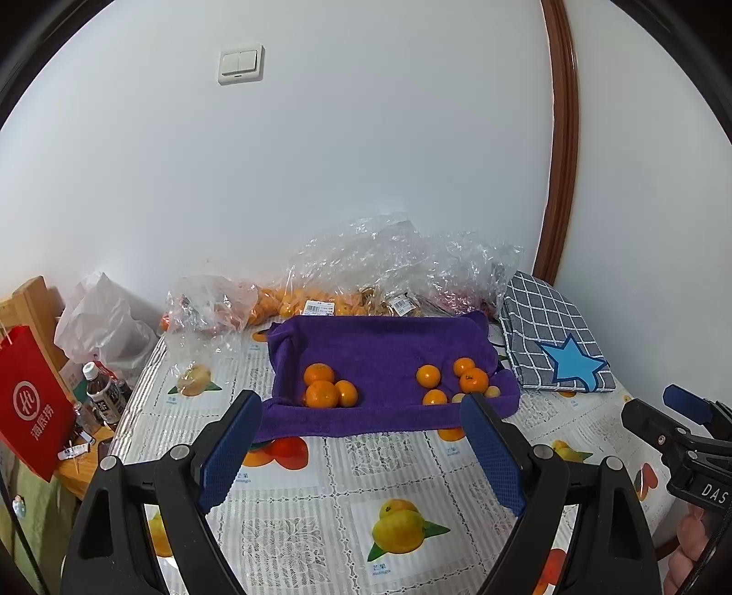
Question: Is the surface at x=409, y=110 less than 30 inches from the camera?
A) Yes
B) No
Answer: A

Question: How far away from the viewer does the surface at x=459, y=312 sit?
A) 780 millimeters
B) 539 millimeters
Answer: B

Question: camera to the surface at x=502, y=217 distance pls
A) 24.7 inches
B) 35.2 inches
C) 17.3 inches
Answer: A

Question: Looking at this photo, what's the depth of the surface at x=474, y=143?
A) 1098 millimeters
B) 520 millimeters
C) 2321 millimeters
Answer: B

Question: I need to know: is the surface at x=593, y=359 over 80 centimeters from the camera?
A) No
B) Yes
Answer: A

